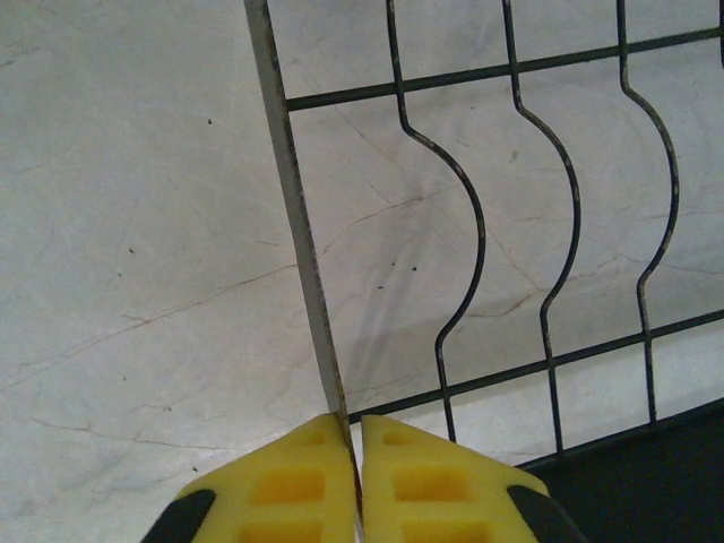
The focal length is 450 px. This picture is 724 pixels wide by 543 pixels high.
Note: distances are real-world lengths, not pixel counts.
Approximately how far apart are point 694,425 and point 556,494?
7.0 centimetres

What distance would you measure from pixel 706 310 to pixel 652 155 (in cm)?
6.9

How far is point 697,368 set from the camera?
183mm

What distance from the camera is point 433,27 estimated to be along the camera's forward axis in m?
0.140

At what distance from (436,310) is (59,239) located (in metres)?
0.120

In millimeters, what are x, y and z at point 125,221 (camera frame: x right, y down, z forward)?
(-69, -15, 131)

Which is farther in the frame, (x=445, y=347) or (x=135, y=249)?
(x=445, y=347)

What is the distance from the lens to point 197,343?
141mm

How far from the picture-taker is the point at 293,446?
0.076 metres

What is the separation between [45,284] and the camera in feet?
0.426

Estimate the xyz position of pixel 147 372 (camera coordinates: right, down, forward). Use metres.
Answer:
(-0.066, 0.032, 0.140)

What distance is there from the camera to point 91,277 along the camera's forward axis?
0.132m

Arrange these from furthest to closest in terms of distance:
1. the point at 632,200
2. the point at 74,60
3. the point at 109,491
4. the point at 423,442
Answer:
the point at 632,200 → the point at 109,491 → the point at 74,60 → the point at 423,442

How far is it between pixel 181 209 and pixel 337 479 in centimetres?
9.8

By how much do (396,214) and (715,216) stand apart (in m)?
0.130

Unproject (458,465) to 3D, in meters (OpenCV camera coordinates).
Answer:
(0.016, 0.030, 0.070)

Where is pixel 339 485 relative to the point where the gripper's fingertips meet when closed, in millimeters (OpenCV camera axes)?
(-3, -4, -29)

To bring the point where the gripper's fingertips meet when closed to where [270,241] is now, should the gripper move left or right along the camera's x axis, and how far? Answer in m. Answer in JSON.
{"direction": "left", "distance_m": 0.028}

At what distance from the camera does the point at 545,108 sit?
0.151 m

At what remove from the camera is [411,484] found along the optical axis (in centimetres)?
7.1

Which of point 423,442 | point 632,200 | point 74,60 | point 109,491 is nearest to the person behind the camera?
point 423,442

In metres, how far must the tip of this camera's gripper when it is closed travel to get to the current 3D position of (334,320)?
0.060

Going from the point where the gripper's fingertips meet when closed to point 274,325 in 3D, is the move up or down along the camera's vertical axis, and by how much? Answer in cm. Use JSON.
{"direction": "up", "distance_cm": 1.8}

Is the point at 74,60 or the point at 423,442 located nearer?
the point at 423,442

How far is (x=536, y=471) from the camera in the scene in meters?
0.172

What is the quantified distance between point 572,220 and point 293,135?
10.3 cm

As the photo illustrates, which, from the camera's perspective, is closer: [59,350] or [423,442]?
[423,442]
